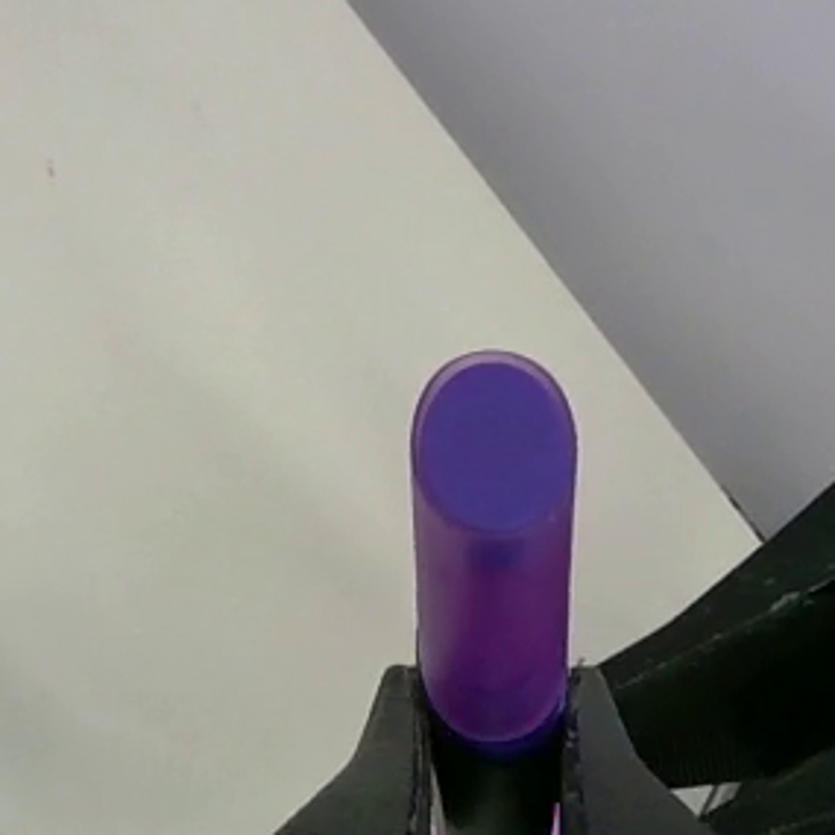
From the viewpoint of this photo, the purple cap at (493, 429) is 11 centimeters away.
